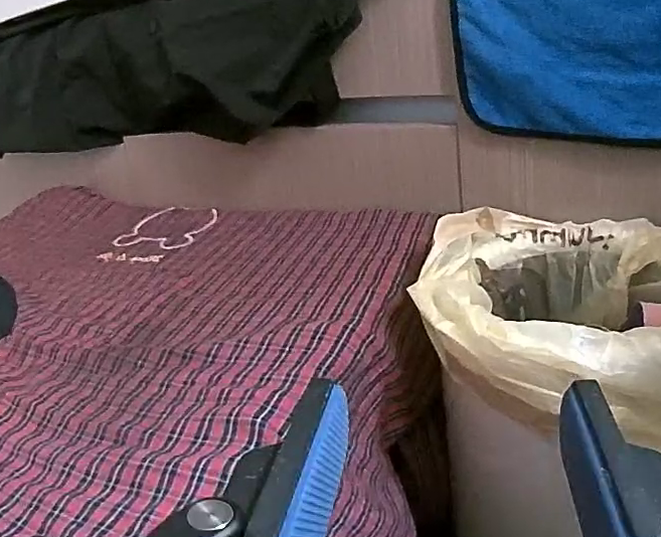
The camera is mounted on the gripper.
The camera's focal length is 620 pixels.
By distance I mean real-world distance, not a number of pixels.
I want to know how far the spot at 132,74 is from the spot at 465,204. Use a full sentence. Measured in 3D, the distance from the spot at 132,74 to the spot at 465,204 is 42 centimeters.
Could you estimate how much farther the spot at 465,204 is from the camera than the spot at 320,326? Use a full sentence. How much farther the spot at 465,204 is than the spot at 320,326 from the camera: 17 centimeters.
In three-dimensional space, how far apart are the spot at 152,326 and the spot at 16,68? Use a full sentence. A straight line from the spot at 152,326 to the spot at 16,68 would be 53 centimeters long.
